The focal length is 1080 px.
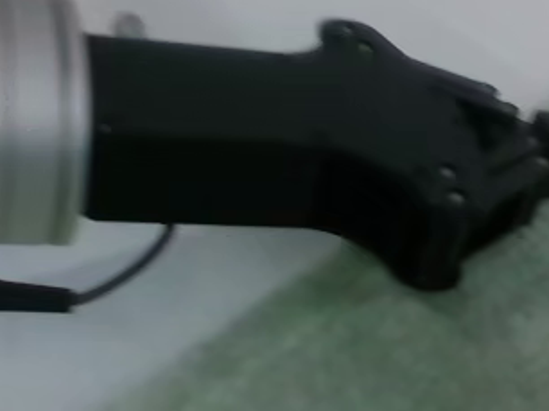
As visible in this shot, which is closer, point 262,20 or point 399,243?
point 399,243

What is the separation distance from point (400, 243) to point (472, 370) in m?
0.039

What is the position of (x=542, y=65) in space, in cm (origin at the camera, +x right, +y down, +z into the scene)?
(8.3, -4.3, 33.9)

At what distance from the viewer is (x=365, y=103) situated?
260 millimetres

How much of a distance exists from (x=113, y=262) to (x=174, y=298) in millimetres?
23

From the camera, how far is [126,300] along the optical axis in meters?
0.317

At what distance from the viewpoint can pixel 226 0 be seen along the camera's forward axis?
1.287 feet

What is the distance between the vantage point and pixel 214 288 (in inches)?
12.30

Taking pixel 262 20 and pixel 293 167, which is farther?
pixel 262 20

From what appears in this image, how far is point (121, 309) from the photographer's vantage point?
315 mm

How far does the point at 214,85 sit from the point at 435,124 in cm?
5.5

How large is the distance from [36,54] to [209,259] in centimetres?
11.0

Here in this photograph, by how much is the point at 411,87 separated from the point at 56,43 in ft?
0.293

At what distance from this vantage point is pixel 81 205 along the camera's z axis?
0.238 m

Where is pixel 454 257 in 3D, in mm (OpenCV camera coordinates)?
(43, 12, 259)

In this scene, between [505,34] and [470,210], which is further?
[505,34]

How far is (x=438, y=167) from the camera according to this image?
250mm

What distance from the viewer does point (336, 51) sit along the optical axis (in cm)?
27.2

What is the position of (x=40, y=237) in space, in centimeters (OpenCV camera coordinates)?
(-5.2, 0.7, 24.2)

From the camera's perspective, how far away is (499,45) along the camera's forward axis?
0.348 m

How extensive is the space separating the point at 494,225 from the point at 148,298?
4.10 inches
